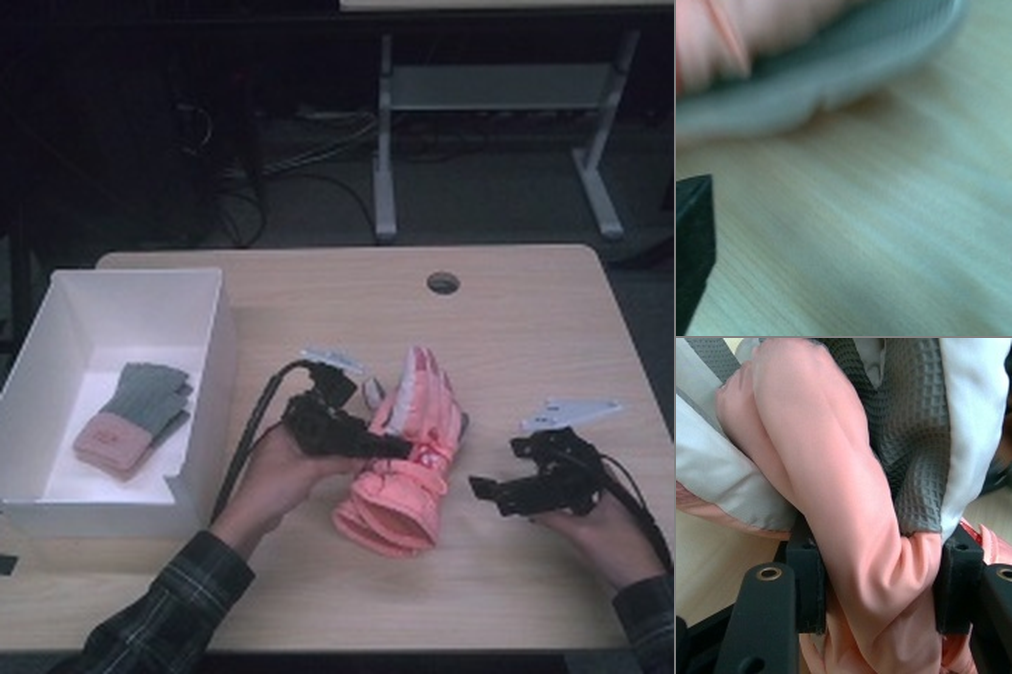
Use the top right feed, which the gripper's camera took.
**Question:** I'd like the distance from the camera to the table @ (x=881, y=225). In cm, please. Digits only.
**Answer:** 14.0

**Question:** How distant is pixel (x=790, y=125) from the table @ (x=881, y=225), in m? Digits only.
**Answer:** 0.052

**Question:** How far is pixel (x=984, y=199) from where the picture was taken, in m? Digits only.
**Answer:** 0.141

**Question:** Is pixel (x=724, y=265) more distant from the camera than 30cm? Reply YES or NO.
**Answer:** NO

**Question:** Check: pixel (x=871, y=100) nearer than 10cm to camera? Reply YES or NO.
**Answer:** NO

